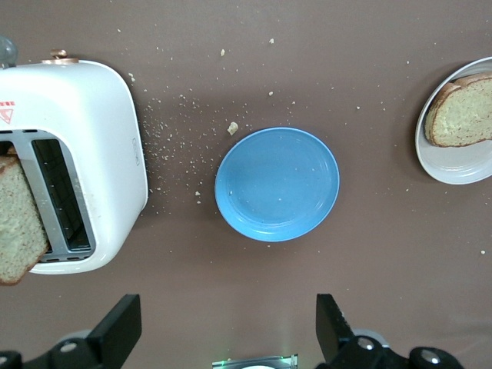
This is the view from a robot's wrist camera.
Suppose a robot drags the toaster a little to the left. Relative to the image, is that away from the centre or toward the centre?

Away from the centre

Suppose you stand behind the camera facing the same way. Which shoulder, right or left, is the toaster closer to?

Left

